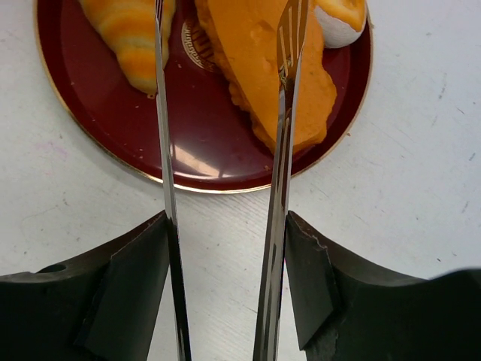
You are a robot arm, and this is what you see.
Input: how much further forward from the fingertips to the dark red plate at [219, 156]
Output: around 11.3 centimetres
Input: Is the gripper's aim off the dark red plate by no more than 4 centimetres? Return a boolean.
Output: false
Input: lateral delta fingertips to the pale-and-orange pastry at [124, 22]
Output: left: 8.6 centimetres
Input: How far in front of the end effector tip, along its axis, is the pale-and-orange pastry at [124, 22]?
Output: around 16.1 centimetres
